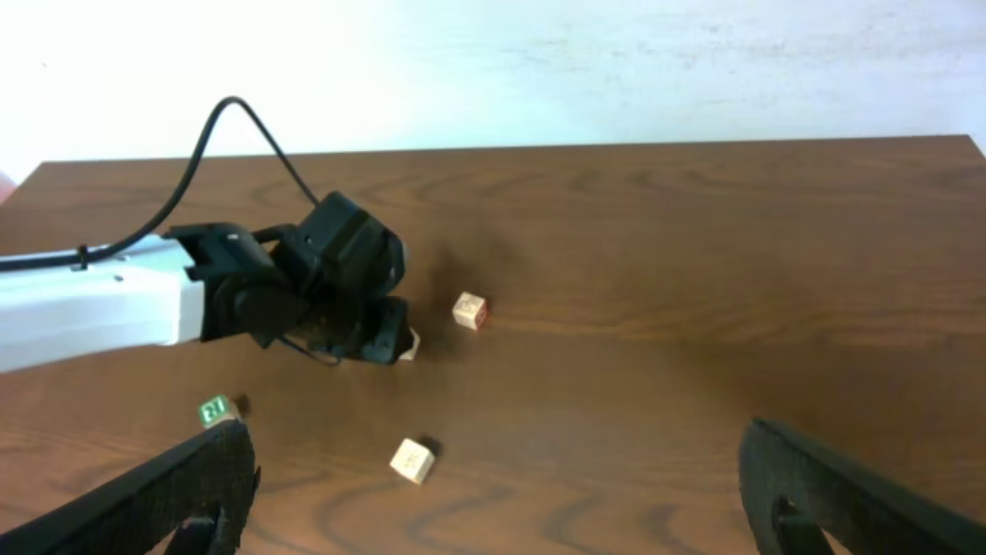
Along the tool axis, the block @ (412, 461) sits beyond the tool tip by 308 mm.
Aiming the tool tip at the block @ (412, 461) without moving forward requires 79 mm to the left and 309 mm down.
